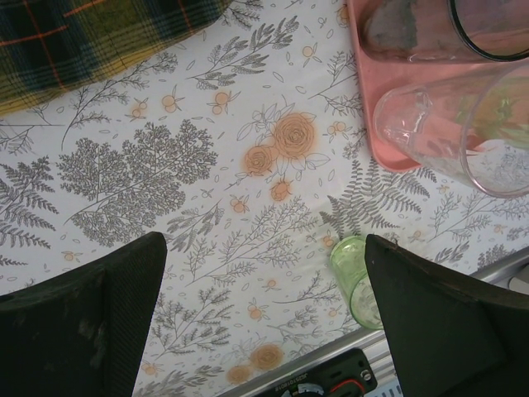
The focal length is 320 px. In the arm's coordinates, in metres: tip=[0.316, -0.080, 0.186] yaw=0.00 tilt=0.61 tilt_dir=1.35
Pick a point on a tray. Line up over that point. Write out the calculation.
Tray: at (378, 76)
Going straight down, the gripper lands at: (238, 170)
Gap right in the picture ≈ 0.136 m
Gap up in the picture ≈ 0.088 m
Picture right, in the arm's axes = (cos(yaw), sin(yaw)) = (cos(0.00), sin(0.00)) = (1.000, 0.000)
Picture up, in the arm's axes = (-sin(yaw), cos(yaw)) = (0.000, 1.000)
Move = gap right * picture right + gap up * picture up = 0.136 * (1.000, 0.000) + 0.088 * (0.000, 1.000) = (0.136, 0.088) m
Target = tip + move = (0.316, -0.080) + (0.136, 0.088) = (0.452, 0.008) m
Length of the move = sqrt(0.136^2 + 0.088^2) = 0.162 m
Already lined up (within 0.02 m)? 0.162 >= 0.02, so no
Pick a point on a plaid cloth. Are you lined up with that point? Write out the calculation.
Plaid cloth: at (61, 45)
Going straight down, the gripper lands at: (238, 170)
Gap right in the picture ≈ -0.135 m
Gap up in the picture ≈ 0.106 m
Picture right, in the arm's axes = (cos(yaw), sin(yaw)) = (cos(0.00), sin(0.00)) = (1.000, 0.000)
Picture up, in the arm's axes = (-sin(yaw), cos(yaw)) = (0.000, 1.000)
Move = gap right * picture right + gap up * picture up = -0.135 * (1.000, 0.000) + 0.106 * (0.000, 1.000) = (-0.135, 0.106) m
Target = tip + move = (0.316, -0.080) + (-0.135, 0.106) = (0.181, 0.026) m
Length of the move = sqrt((-0.135)^2 + 0.106^2) = 0.172 m
Lined up (within 0.02 m)? 0.172 >= 0.02, so no
